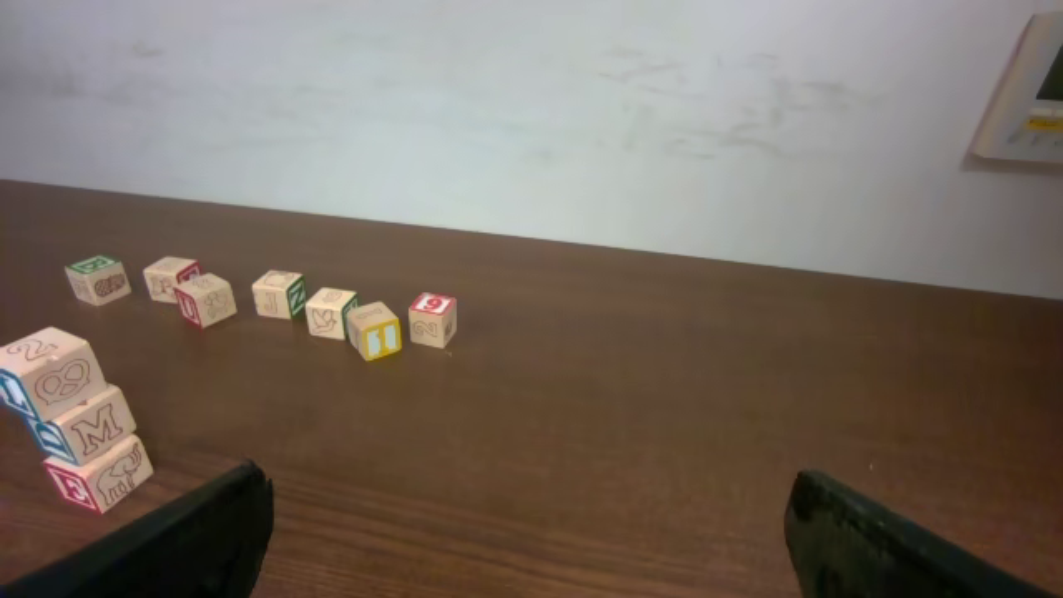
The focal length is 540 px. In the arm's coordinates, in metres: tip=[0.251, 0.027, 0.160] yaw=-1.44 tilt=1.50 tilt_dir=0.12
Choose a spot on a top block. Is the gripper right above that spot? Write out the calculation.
Top block: pixel (50, 366)
Where the gripper would land: below the picture
Error right in the picture ≈ -0.219 m
Error up in the picture ≈ 0.136 m
Picture right, in the arm's axes = (cos(yaw), sin(yaw)) = (cos(-1.44), sin(-1.44)) = (0.130, -0.991)
Picture up, in the arm's axes = (-sin(yaw), cos(yaw)) = (0.991, 0.130)
Move = error right × picture right + error up × picture up = -0.219 × (0.130, -0.991) + 0.136 × (0.991, 0.130) = (0.106, 0.235) m
New position = tip + move = (0.251, 0.027) + (0.106, 0.235) = (0.357, 0.262) m
Length of the move = √(0.106² + 0.235²) = 0.258 m
Lined up (within 0.02 m)? 0.258 ≥ 0.02, so no
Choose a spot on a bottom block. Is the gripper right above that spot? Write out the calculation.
Bottom block: pixel (93, 484)
Where the gripper would land: below the picture
Error right in the picture ≈ -0.215 m
Error up in the picture ≈ 0.126 m
Picture right, in the arm's axes = (cos(yaw), sin(yaw)) = (cos(-1.44), sin(-1.44)) = (0.130, -0.991)
Picture up, in the arm's axes = (-sin(yaw), cos(yaw)) = (0.991, 0.130)
Move = error right × picture right + error up × picture up = -0.215 × (0.130, -0.991) + 0.126 × (0.991, 0.130) = (0.097, 0.229) m
New position = tip + move = (0.251, 0.027) + (0.097, 0.229) = (0.348, 0.256) m
Length of the move = √(0.097² + 0.229²) = 0.249 m
Lined up (within 0.02 m)? 0.249 ≥ 0.02, so no
